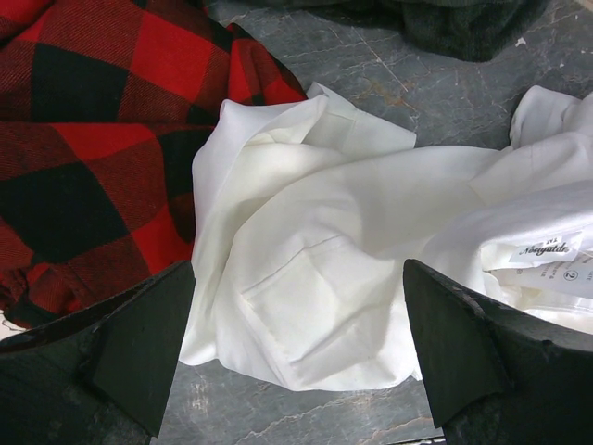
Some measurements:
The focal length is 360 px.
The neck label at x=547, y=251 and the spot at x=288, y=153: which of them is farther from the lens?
spot at x=288, y=153

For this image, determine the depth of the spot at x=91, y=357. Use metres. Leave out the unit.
0.077

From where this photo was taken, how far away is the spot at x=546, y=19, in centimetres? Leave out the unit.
33.1

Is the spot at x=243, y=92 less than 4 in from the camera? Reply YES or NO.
NO

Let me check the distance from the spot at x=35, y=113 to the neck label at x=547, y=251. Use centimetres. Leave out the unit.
27.4

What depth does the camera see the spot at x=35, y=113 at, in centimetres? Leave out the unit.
17.3

